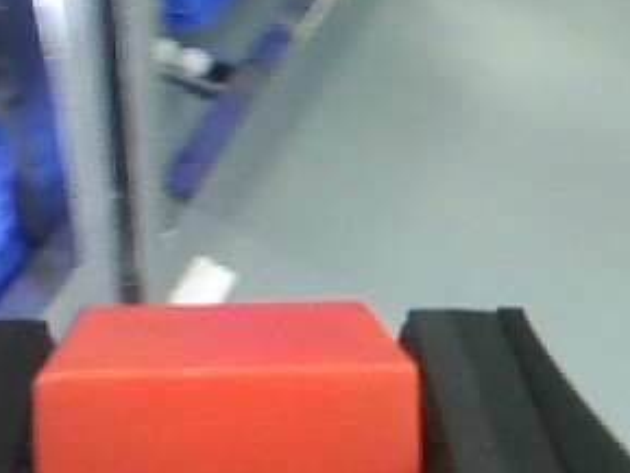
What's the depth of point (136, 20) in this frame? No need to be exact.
Approximately 0.7 metres.
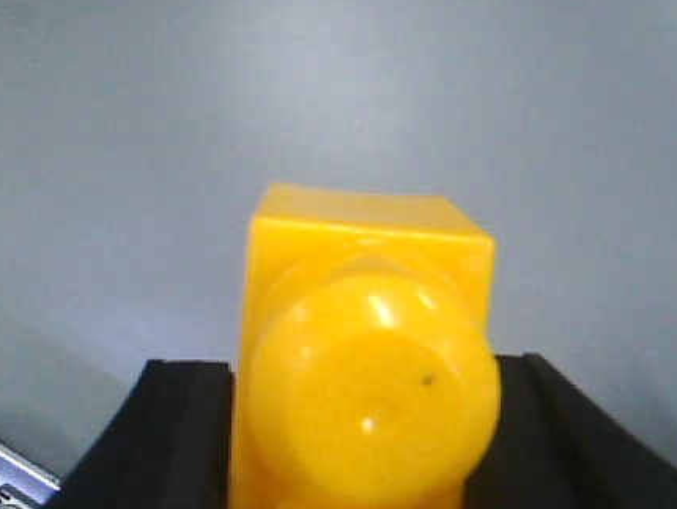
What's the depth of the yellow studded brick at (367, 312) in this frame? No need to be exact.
Approximately 0.1 metres.
